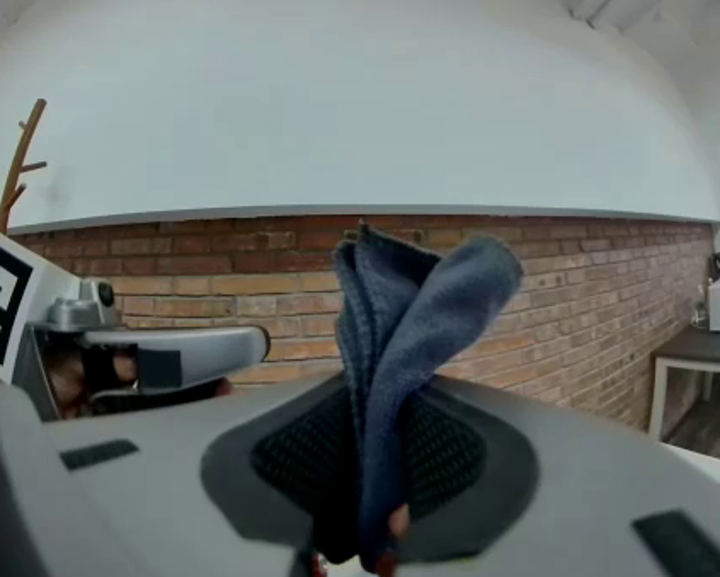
What's the distance to the dark blue fabric @ 407,305 from the camera position? Roughly is fine.
10 cm

Depth to the spot at pixel 382,409, please. Roughly is fine.
9 cm

How far would I have to move to get from the dark blue fabric @ 407,305 to the spot at pixel 286,126 in a straight line? Roughly is fine.
63 cm

Depth estimate for the spot at pixel 559,205, please. Roughly is fine.
63 cm

Measure the spot at pixel 382,409 to the spot at pixel 353,53, straight line. Roughly is fine.
87 cm

